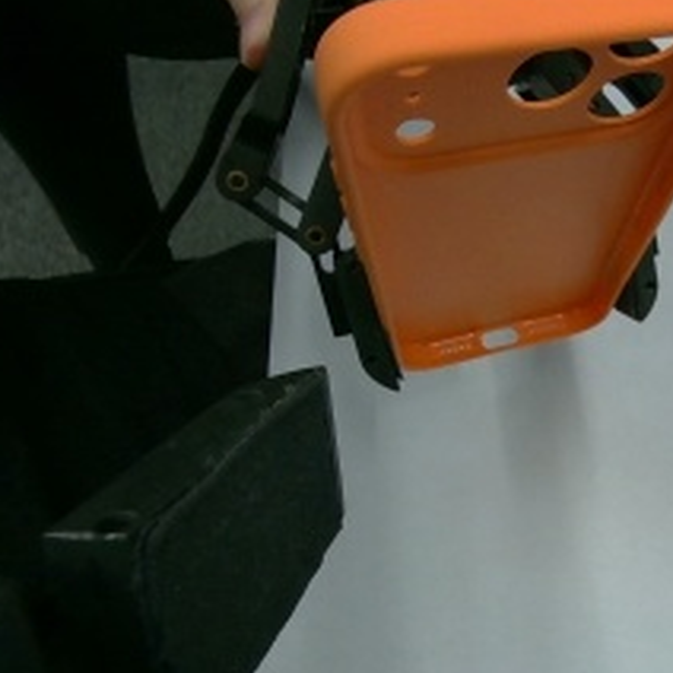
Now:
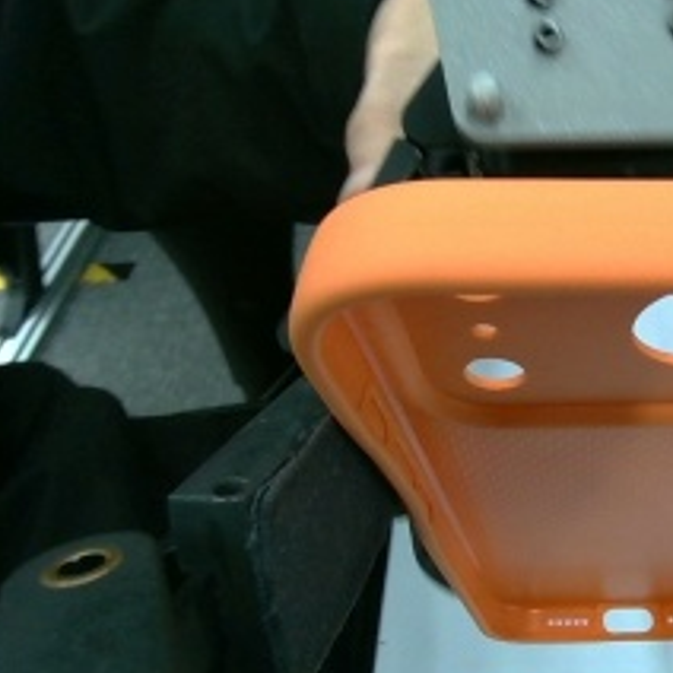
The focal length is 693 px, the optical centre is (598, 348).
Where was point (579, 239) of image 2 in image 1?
moved
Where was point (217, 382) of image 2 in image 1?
[60, 261]
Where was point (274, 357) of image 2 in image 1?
[123, 220]
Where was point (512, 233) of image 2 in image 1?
moved
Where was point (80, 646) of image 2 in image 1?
on the gripper
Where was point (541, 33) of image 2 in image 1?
out of view
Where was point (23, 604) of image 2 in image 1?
on the gripper
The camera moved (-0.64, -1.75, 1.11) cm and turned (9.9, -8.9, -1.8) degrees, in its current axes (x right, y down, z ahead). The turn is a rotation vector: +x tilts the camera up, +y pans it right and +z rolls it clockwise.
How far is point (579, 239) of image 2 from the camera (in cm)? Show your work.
Match in image 1: it moved, so can't triangulate
Depth by eye ≈ 5.3 cm
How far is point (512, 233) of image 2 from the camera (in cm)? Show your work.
Match in image 1: it moved, so can't triangulate
Depth by eye ≈ 5.3 cm
